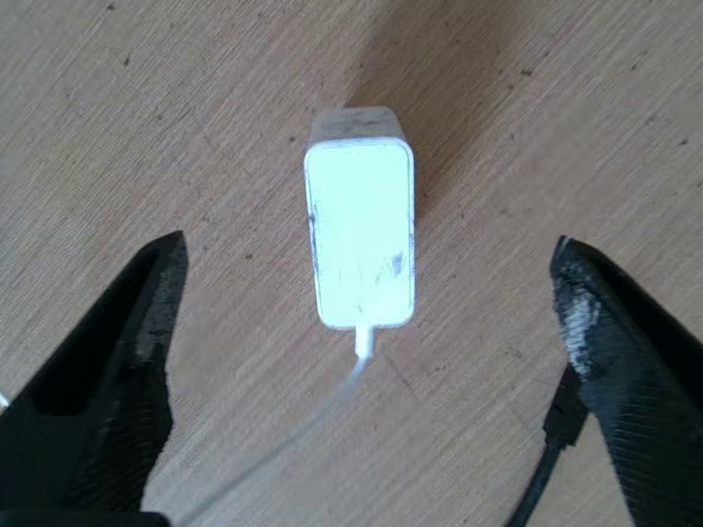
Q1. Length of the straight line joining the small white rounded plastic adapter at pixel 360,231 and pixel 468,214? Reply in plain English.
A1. About 2.5 inches apart.

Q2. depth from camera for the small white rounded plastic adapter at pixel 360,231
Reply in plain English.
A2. Somewhere near 6.0 inches.

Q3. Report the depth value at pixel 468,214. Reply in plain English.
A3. I'd say 8.0 inches.

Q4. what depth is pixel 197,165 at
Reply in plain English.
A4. Pixel 197,165 sits about 7.9 inches away.

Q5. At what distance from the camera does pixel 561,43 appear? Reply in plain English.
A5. Roughly 7.6 inches.

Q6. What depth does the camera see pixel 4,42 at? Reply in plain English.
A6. That's 7.7 inches.

